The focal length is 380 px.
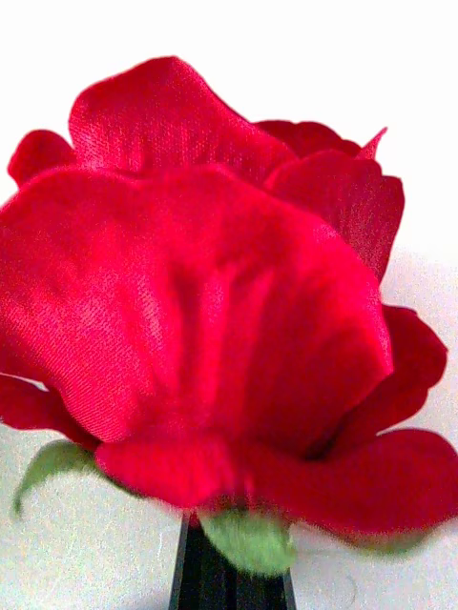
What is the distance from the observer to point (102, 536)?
11.0 centimetres

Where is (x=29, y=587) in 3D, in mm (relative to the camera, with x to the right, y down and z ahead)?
(-58, 83, 110)

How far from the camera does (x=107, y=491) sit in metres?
0.110

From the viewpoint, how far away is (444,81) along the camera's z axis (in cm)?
11.3

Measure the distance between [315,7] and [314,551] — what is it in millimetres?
164

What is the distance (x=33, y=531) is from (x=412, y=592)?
0.375ft

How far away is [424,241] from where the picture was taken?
0.368ft

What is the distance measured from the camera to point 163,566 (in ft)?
0.360

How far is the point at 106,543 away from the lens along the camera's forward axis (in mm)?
110

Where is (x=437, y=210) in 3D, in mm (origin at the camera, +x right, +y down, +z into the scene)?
(64, -29, 112)

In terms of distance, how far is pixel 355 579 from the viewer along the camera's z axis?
0.111 m

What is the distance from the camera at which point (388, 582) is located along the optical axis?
0.111 metres

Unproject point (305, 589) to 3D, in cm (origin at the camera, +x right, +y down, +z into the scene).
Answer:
(2.4, 8.5, 11.1)

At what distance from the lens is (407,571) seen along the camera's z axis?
0.364 feet
